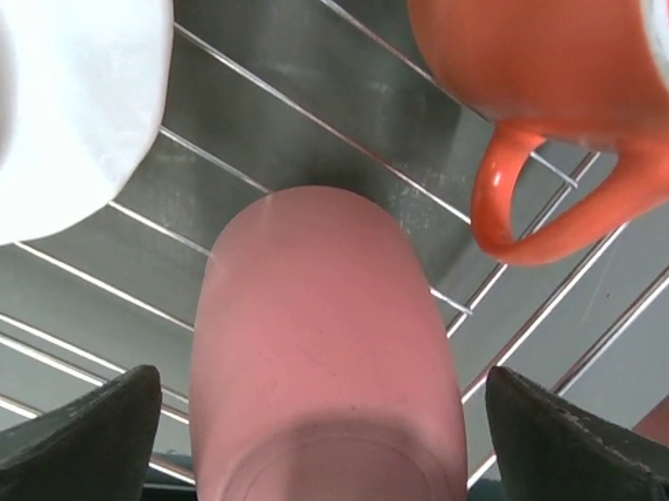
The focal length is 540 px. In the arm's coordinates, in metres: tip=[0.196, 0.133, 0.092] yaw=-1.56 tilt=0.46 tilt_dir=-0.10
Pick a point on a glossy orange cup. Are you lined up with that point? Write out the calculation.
Glossy orange cup: pixel (644, 65)
Spot straight below the gripper: (323, 377)
Offset right in the picture: about 0.043 m
Offset up in the picture: about 0.080 m
Picture right, in the arm's axes = (cos(yaw), sin(yaw)) = (cos(-1.56), sin(-1.56)) = (0.011, -1.000)
Picture up, in the arm's axes = (-sin(yaw), cos(yaw)) = (1.000, 0.011)
Move = offset right * picture right + offset up * picture up = 0.043 * (0.011, -1.000) + 0.080 * (1.000, 0.011) = (0.080, -0.042) m
New position = tip + move = (0.196, 0.133) + (0.080, -0.042) = (0.276, 0.091) m
Distance to move = sqrt(0.080^2 + (-0.042)^2) = 0.090 m
Lined up (within 0.02 m)? 0.090 >= 0.02, so no
